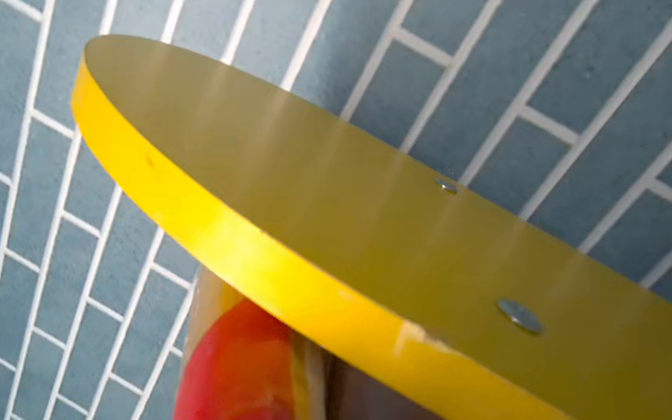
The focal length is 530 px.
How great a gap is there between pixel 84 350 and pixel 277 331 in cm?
41.5

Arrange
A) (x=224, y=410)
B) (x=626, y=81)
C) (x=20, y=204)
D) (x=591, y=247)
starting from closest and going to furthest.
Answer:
(x=224, y=410) < (x=626, y=81) < (x=591, y=247) < (x=20, y=204)

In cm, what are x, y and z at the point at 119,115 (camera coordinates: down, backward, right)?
(-1.9, -11.2, -4.8)

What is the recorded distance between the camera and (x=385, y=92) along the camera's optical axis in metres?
0.346

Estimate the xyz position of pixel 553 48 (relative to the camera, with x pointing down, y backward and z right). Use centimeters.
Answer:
(-8.0, -33.3, 11.3)

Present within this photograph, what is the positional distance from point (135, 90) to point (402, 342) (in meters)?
0.090

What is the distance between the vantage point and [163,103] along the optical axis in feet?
0.444

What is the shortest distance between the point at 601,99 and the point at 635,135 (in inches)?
1.11

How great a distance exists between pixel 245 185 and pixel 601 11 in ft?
0.907

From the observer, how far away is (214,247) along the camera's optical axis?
0.098m

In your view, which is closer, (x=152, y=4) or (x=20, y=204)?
(x=152, y=4)

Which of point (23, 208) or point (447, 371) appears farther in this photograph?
point (23, 208)

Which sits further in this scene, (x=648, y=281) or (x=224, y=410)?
(x=648, y=281)

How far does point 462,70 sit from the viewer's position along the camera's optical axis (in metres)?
0.340

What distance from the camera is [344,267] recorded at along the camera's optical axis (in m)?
0.100

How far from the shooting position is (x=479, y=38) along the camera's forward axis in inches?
13.12

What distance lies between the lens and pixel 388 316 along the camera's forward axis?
0.309ft

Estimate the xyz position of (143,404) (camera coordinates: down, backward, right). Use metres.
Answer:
(0.172, -0.459, -0.180)

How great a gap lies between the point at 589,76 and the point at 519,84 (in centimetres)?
3.4

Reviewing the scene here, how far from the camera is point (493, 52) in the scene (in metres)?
0.335

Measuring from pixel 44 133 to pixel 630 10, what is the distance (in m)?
0.373

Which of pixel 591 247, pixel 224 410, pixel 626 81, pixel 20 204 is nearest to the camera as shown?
pixel 224 410

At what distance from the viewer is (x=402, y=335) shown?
0.311 ft
